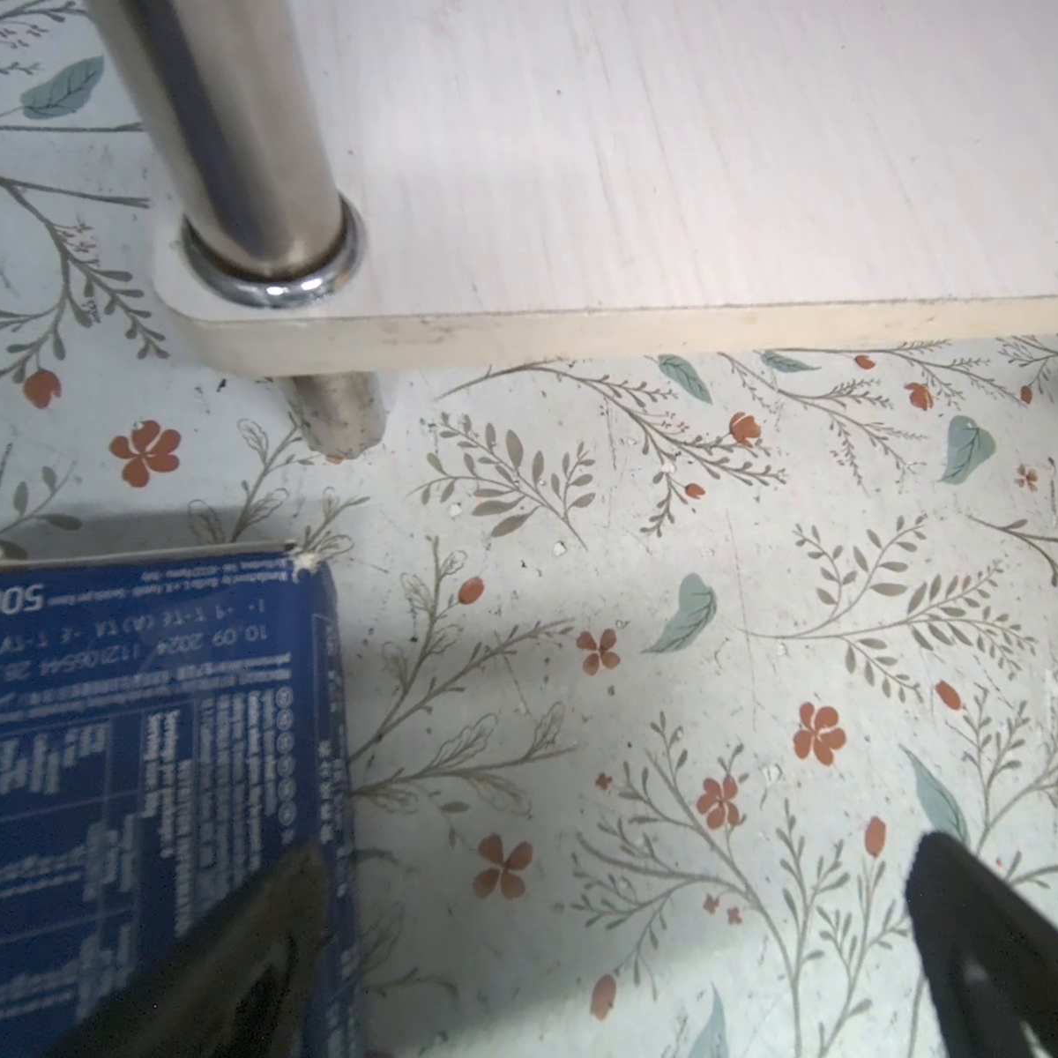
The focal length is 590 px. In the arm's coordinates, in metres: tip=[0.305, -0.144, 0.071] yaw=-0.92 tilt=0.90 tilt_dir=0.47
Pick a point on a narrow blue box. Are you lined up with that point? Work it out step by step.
Narrow blue box: pixel (102, 751)
Where the gripper would land, going straight down: (564, 843)
Error right in the image ≈ -0.088 m
Error up in the image ≈ 0.016 m
Image right, in the arm's axes = (cos(yaw), sin(yaw)) = (cos(-0.92), sin(-0.92)) = (0.606, -0.796)
Image up, in the arm's axes = (-sin(yaw), cos(yaw)) = (0.796, 0.606)
Move = error right · image right + error up · image up = -0.088 · (0.606, -0.796) + 0.016 · (0.796, 0.606) = (-0.041, 0.080) m
Target = tip + move = (0.305, -0.144) + (-0.041, 0.080) = (0.264, -0.064) m
Length of the move = √((-0.041)² + 0.080²) = 0.090 m
Lined up (within 0.02 m)? 0.090 ≥ 0.02, so no
